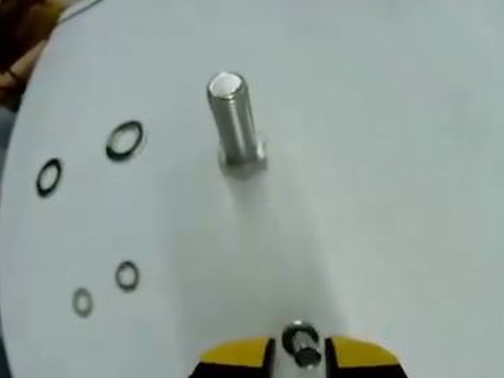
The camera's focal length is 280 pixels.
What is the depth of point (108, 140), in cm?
18.2
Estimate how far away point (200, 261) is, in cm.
15.6
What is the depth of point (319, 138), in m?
0.183
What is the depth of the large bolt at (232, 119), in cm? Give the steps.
True size ≈ 1.9 cm
Opposite edges: (215, 123), (252, 115)
Apparent size = sqrt((252 - 215)^2 + (123 - 115)^2) = 38 px
Distance = focal length * true size / apparent size = 280 * 1.9 / 38 = 14.0 cm
